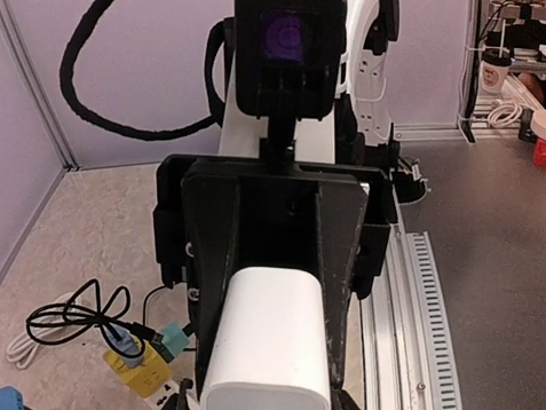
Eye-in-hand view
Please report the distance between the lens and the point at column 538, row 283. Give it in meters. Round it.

0.56 m

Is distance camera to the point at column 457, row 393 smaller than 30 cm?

no

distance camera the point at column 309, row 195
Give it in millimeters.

155 mm

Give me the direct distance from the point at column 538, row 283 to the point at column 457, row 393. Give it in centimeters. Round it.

24 cm

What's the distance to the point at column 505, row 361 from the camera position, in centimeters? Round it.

48 cm

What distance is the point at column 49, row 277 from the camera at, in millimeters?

697 mm

